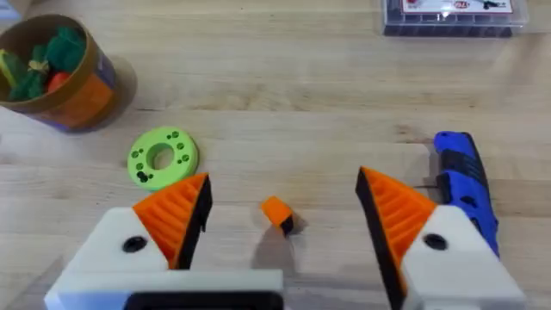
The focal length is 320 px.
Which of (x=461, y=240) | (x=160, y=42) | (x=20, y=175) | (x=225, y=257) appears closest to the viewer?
(x=461, y=240)

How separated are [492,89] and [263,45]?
0.34 meters

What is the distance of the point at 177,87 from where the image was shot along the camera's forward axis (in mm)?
473

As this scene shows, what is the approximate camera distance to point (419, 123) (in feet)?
1.39

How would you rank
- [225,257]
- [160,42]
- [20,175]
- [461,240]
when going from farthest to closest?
[160,42] > [20,175] > [225,257] > [461,240]

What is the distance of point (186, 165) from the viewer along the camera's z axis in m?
0.40

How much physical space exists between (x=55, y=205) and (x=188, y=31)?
0.32 m

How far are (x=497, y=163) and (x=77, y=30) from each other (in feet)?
1.85

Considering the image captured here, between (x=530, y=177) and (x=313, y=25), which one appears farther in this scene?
(x=313, y=25)

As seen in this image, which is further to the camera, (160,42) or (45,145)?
(160,42)

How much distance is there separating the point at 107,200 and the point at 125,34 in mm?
279

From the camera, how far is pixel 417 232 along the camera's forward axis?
0.12m

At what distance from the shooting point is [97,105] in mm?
429

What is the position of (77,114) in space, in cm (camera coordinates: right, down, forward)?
(-26.7, -4.7, 41.5)

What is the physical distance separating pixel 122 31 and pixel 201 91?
0.19 metres

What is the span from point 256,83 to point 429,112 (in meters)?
0.24

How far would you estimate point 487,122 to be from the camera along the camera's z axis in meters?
0.42

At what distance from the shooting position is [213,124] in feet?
1.46

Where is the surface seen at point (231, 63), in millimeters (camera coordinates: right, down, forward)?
(-74, -133, 482)

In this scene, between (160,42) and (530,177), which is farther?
(160,42)

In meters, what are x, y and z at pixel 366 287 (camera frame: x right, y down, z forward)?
(0.098, 0.155, 0.355)

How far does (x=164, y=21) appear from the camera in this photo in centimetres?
52.3

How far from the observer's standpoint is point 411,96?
1.440ft
